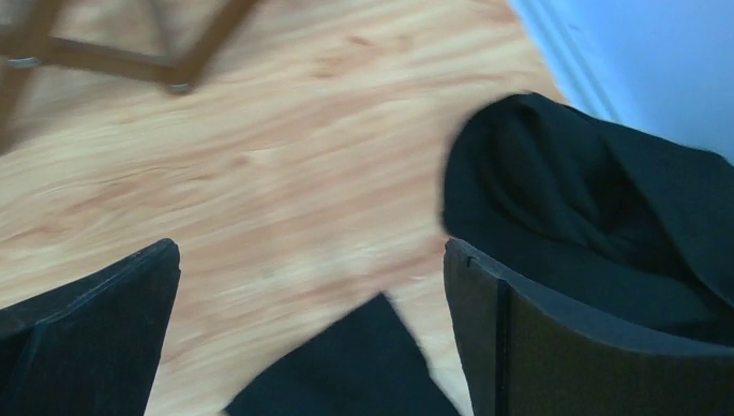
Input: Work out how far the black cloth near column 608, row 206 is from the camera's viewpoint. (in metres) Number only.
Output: 0.296
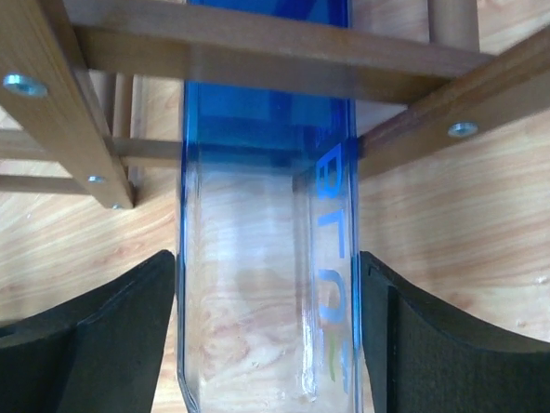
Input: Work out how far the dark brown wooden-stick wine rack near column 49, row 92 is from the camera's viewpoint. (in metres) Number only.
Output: 0.093
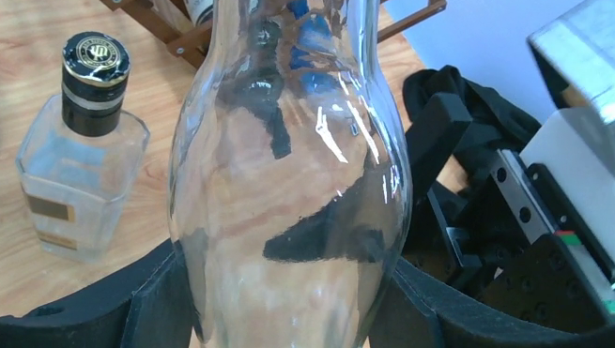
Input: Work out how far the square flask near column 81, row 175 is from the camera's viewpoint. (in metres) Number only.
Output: 0.233
